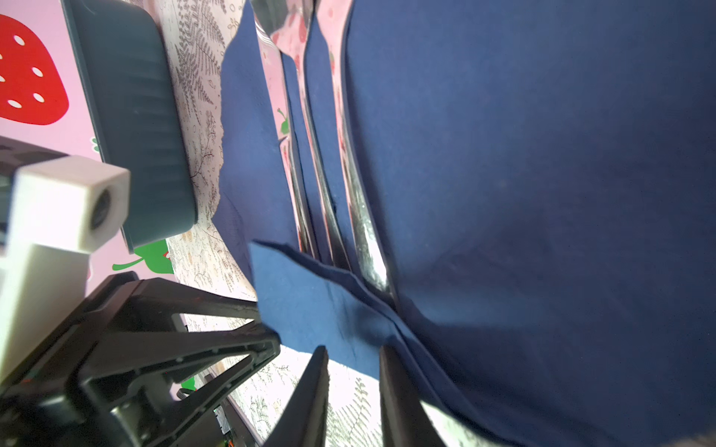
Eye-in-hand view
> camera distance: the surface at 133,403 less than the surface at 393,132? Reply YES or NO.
NO
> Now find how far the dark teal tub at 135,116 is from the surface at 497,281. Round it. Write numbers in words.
thirty-one centimetres
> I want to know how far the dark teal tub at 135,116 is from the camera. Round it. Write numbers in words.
twenty-four centimetres
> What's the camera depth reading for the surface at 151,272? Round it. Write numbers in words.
fifty-seven centimetres
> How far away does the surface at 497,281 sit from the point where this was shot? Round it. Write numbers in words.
seven centimetres
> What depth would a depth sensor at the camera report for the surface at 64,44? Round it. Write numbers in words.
forty-nine centimetres
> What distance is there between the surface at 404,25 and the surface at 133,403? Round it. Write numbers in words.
eighteen centimetres
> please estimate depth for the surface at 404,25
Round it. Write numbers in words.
seven centimetres
